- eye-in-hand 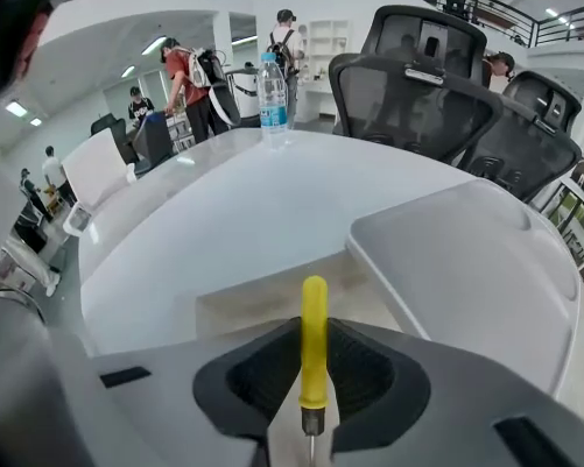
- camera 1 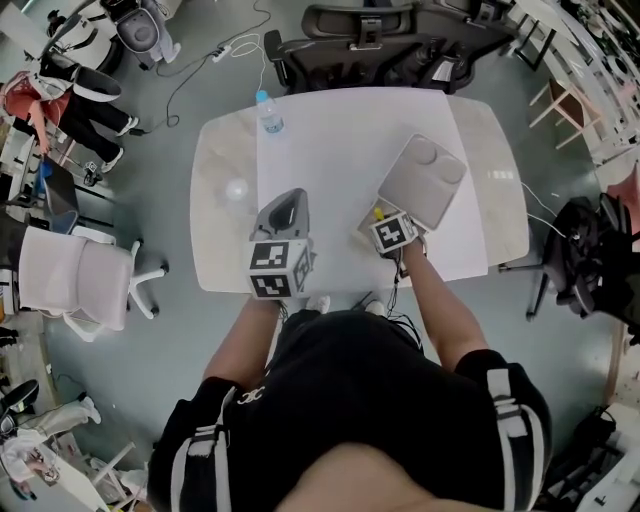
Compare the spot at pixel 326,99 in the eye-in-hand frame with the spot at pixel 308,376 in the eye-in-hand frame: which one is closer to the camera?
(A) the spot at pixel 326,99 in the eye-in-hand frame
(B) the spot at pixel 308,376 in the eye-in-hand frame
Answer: (B)
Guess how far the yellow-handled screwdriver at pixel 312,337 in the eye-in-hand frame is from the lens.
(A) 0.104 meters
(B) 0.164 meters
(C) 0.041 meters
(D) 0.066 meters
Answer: (A)
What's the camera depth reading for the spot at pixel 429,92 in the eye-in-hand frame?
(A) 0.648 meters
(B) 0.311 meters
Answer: (B)
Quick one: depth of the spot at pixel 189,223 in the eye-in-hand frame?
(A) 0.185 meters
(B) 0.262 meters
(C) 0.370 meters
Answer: (B)
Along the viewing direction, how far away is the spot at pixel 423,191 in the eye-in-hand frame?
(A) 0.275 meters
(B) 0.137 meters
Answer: (A)
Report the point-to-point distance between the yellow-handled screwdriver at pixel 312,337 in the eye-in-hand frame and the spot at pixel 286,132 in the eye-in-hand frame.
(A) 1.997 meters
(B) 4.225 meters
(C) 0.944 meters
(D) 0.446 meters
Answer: (D)
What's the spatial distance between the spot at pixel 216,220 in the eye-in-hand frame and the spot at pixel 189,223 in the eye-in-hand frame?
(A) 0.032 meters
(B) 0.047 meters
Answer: (B)
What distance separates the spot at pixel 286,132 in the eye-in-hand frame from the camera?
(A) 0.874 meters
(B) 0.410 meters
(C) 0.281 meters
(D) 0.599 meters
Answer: (B)
